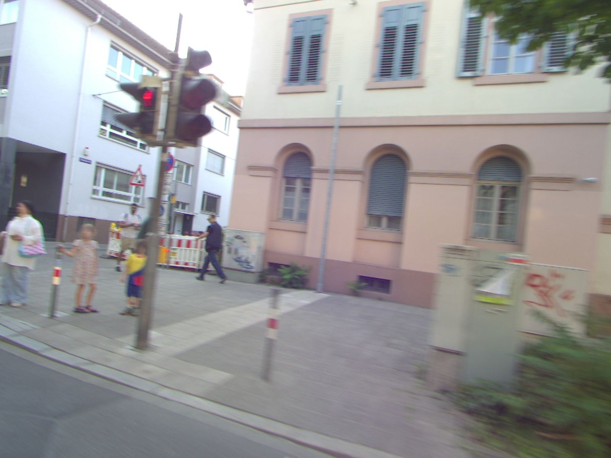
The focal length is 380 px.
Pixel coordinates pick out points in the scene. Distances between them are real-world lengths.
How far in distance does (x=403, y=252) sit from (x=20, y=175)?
19.7 m

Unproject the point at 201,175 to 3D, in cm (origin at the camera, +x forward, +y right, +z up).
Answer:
(2675, -738, 362)

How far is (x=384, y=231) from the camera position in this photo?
1012 cm

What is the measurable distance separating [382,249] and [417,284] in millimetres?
1289

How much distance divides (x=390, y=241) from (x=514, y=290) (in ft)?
19.9

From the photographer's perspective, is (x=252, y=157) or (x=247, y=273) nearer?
(x=247, y=273)

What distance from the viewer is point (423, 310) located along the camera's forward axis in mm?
9014

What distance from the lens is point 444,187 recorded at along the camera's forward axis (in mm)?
9219

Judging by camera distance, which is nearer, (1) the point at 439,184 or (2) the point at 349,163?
(1) the point at 439,184

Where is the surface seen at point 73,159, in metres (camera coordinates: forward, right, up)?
(18.12, -11.05, 3.19)

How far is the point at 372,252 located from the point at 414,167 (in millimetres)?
2367

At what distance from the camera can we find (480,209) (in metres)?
9.59

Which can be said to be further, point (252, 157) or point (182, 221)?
point (182, 221)

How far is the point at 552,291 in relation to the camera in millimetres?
5892

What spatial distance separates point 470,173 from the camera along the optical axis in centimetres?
898

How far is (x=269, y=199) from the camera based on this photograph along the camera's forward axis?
11.0 m

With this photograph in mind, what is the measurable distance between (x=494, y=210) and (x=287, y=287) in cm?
556

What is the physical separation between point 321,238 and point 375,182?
6.87 feet

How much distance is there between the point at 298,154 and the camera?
11150 mm

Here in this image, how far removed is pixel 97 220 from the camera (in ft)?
64.4

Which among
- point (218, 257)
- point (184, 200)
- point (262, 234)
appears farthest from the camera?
point (184, 200)

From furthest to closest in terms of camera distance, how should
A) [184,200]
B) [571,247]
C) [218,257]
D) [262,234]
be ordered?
[184,200], [262,234], [218,257], [571,247]

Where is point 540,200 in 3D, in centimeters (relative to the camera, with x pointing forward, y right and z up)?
(843, 526, 61)
